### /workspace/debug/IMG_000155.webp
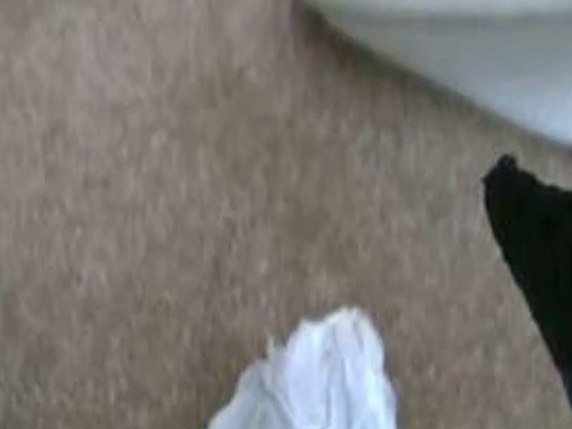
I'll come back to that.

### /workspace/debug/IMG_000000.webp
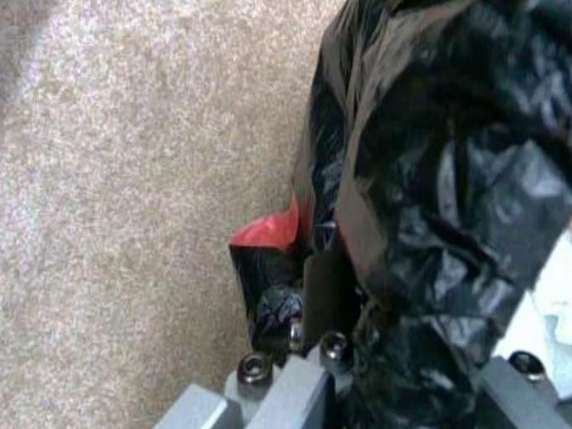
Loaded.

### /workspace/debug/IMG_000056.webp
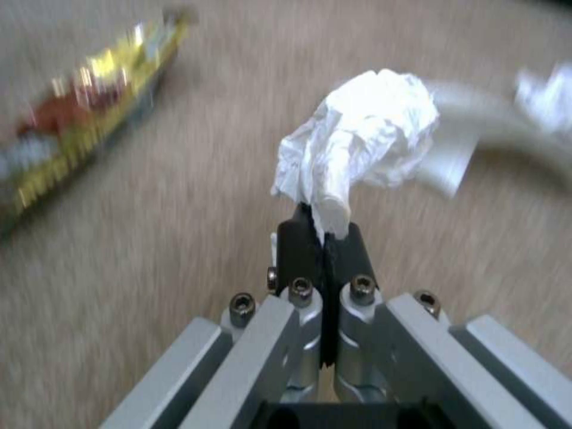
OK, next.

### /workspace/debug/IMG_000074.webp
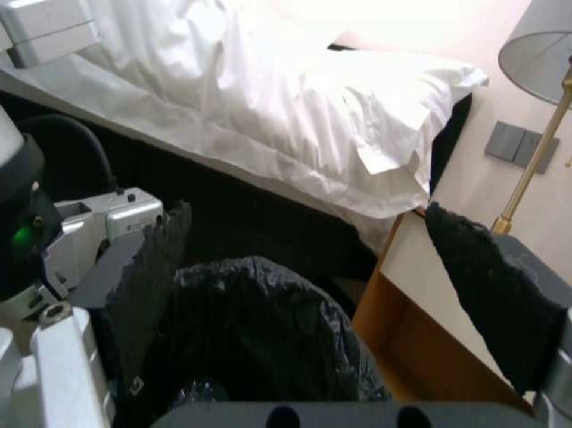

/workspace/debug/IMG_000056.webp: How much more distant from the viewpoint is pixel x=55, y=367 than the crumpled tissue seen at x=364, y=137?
roughly 3.3 centimetres
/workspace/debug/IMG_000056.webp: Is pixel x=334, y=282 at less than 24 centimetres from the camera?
yes
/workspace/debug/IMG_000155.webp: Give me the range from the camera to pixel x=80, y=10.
roughly 26.5 centimetres
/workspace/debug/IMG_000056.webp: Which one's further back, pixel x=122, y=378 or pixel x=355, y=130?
pixel x=122, y=378
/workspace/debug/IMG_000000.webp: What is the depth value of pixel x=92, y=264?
roughly 31.0 centimetres
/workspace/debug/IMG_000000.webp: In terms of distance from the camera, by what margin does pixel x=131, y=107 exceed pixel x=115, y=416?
roughly 6.6 centimetres
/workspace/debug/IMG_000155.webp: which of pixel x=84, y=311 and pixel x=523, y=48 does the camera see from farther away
pixel x=523, y=48
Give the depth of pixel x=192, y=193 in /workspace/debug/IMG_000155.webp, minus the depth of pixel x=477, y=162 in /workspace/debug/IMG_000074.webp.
-79.0 centimetres
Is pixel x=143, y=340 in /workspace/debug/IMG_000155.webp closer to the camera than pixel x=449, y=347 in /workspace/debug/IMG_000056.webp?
no
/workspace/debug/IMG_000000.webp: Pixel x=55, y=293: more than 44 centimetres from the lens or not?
no
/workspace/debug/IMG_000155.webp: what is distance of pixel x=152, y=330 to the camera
roughly 21.0 centimetres
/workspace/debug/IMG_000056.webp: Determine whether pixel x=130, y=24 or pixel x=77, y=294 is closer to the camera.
pixel x=77, y=294
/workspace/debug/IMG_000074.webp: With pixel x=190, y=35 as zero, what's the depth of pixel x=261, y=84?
roughly 7.8 centimetres
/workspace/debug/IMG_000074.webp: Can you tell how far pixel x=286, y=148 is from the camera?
roughly 50.2 centimetres
